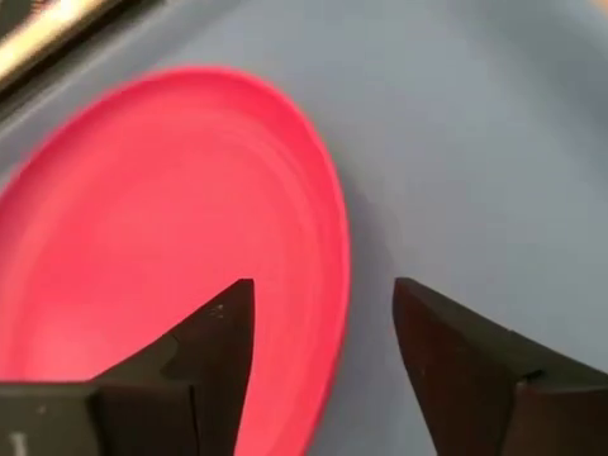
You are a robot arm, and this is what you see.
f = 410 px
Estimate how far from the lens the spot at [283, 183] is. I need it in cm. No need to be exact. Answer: 18
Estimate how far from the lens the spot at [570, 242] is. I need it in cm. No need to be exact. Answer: 15
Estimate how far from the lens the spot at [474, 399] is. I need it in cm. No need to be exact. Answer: 7
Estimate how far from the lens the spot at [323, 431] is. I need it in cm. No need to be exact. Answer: 16
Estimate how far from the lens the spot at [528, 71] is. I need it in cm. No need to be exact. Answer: 17
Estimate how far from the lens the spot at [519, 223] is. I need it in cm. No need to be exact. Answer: 16
